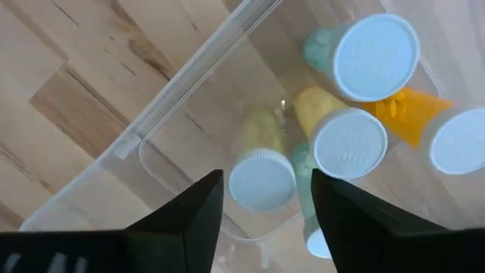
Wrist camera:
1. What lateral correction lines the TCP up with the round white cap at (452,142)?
right: 6.2 centimetres
